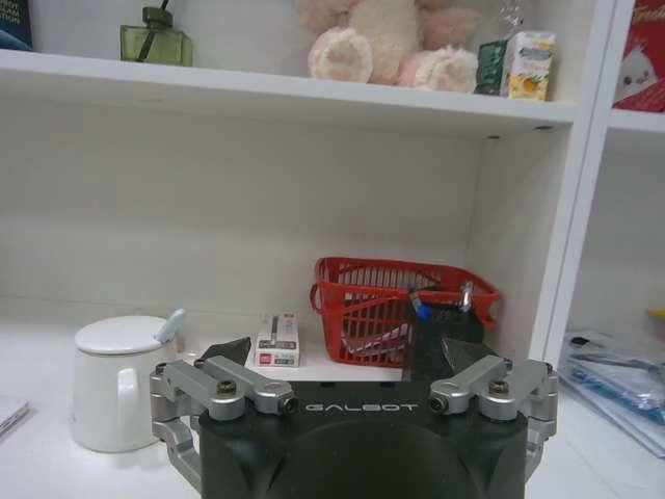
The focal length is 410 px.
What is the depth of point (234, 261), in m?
0.688
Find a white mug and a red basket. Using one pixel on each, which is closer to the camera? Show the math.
White mug: pixel (118, 350), depth ≈ 33.4 cm
Red basket: pixel (358, 295), depth ≈ 52.3 cm
Depths: 33.4 < 52.3
Closer to the camera: white mug
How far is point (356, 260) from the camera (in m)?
0.680
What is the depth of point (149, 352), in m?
0.350
